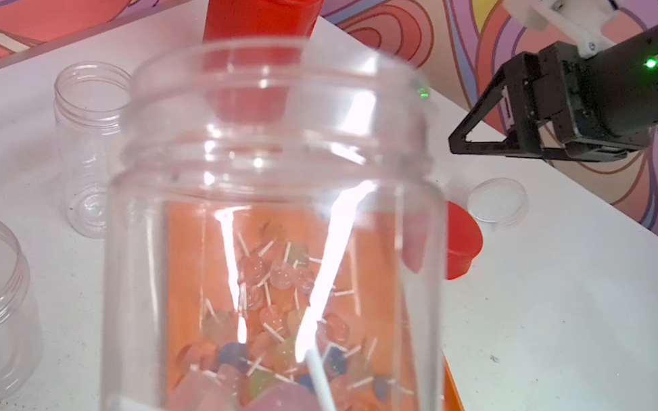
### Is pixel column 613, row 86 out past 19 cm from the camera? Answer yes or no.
Yes

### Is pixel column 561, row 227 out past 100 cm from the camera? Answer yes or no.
No

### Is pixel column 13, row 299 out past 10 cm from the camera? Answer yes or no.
Yes

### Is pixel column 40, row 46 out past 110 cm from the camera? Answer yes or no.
No

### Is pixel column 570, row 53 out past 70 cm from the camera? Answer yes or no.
No

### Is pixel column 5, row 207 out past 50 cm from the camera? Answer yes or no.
No

